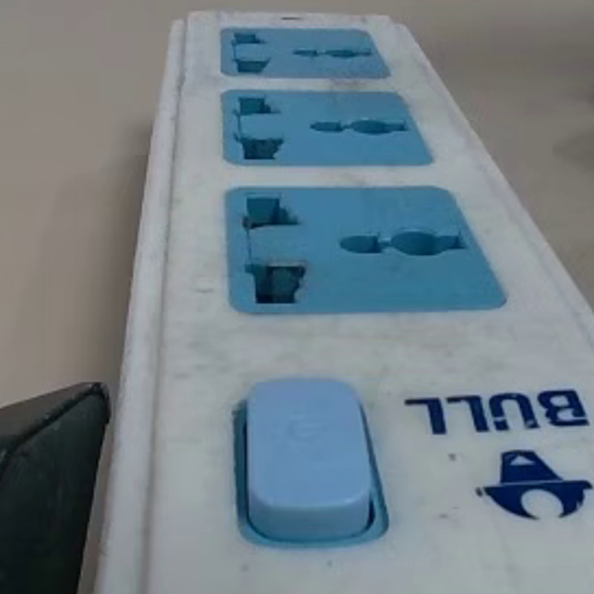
Question: i need the depth for the switch
Answer: About 8.1 centimeters from the camera.

Question: What's the switch's width?
Answer: My estimate is 1.1 centimeters.

